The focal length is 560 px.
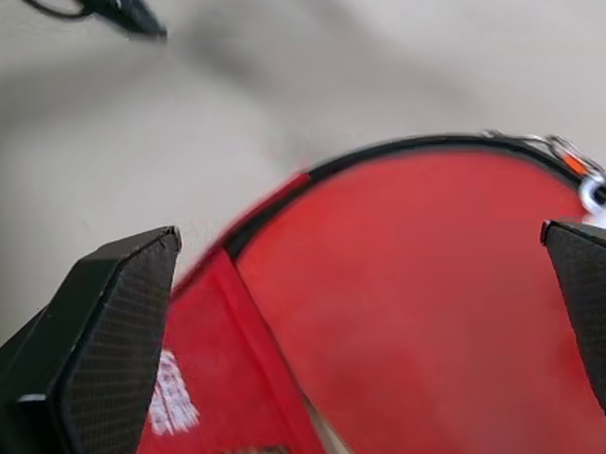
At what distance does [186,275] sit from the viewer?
23.7 centimetres

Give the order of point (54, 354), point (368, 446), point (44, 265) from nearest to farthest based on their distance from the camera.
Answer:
point (54, 354) → point (368, 446) → point (44, 265)

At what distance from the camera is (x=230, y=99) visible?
306 millimetres

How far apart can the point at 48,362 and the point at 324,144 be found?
227mm

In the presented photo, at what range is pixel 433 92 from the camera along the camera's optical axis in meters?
0.29

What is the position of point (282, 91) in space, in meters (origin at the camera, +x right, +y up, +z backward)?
(-0.011, 0.075, -0.306)

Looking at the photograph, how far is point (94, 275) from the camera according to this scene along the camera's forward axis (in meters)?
0.08

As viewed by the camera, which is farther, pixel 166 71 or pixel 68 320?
pixel 166 71

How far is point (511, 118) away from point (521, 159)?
0.135 ft

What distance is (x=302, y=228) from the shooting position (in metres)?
0.24

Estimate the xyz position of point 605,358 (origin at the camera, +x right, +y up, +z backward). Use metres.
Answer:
(0.046, -0.020, -0.086)

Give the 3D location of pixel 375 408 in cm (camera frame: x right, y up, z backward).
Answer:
(2.5, -6.2, -19.4)

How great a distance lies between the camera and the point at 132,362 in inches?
3.12

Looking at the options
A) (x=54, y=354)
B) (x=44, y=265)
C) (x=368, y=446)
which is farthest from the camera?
(x=44, y=265)

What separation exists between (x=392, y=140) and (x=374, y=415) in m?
0.13

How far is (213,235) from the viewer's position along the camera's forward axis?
255mm

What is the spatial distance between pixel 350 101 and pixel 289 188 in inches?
2.98

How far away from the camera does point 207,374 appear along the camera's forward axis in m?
0.20

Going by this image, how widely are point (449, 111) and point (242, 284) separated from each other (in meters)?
0.14

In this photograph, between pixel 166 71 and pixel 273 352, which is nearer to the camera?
pixel 273 352

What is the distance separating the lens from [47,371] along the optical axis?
0.200ft

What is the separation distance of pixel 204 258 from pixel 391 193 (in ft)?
0.28

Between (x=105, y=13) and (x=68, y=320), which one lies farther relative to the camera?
(x=105, y=13)
